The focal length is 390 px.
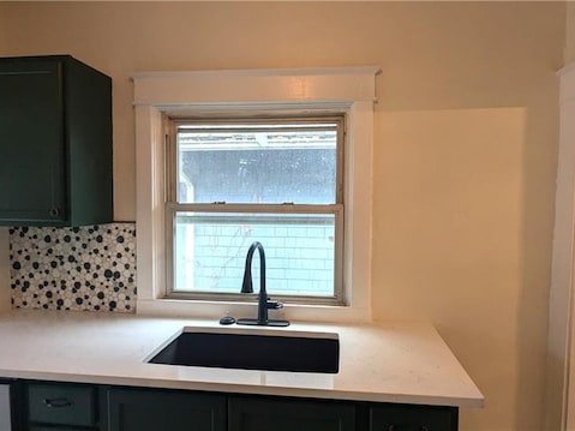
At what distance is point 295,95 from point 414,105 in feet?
1.79

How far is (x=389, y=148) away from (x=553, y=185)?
2.42 ft

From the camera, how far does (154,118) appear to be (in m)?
1.93

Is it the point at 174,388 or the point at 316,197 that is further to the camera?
the point at 316,197

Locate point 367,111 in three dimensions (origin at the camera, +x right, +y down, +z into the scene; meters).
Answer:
(0.37, -0.48, 1.77)

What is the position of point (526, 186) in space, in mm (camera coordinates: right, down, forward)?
(1069, -129, 1715)

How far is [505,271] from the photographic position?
1.75m

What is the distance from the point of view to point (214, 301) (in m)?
1.95

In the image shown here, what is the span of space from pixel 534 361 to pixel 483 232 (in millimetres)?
638

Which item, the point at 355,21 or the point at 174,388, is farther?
the point at 355,21

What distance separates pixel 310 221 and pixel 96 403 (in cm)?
115

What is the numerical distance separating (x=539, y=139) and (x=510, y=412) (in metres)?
1.25

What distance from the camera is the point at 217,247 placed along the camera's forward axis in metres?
2.02

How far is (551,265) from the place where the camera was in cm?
171

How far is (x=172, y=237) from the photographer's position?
6.69 ft

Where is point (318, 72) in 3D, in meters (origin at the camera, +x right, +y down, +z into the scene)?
(0.14, -0.65, 1.78)

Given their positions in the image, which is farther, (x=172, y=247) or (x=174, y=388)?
(x=172, y=247)

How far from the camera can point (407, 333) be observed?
1684 millimetres

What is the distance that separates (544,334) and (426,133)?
3.46 ft

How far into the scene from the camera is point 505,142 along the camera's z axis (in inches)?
67.5

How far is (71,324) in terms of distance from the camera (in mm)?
1791
